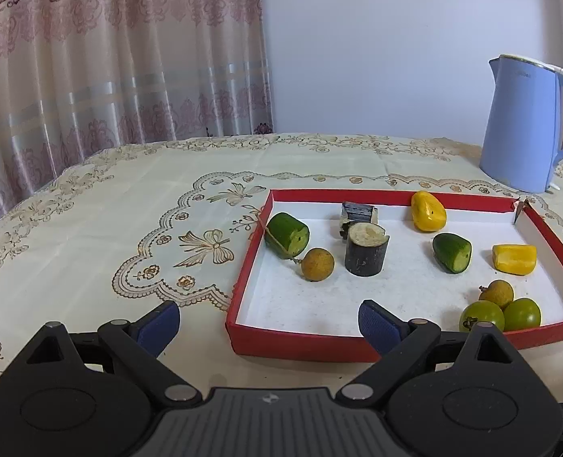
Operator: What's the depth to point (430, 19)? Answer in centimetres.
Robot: About 80.0 centimetres
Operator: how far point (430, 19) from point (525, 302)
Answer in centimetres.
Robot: About 109.8 centimetres
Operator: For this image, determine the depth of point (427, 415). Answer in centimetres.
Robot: About 4.8 centimetres
